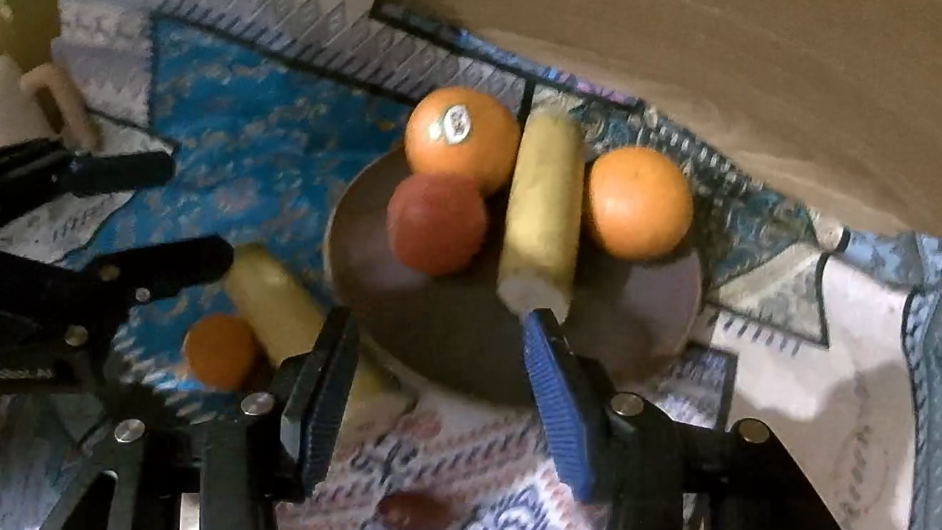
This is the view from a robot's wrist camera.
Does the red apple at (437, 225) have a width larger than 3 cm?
yes
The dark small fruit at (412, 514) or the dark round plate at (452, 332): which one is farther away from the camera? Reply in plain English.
In this photo, of the dark small fruit at (412, 514) and the dark round plate at (452, 332), the more distant one is the dark round plate.
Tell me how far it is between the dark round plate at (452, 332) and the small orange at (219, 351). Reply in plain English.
The distance separating the dark round plate at (452, 332) and the small orange at (219, 351) is roughly 10.6 cm.
